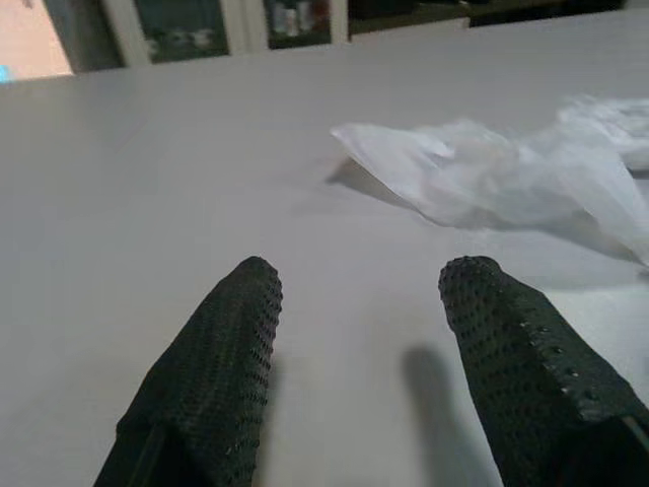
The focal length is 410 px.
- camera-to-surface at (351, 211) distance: 7.8 inches
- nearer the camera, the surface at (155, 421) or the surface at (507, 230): the surface at (155, 421)
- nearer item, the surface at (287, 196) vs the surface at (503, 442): the surface at (503, 442)
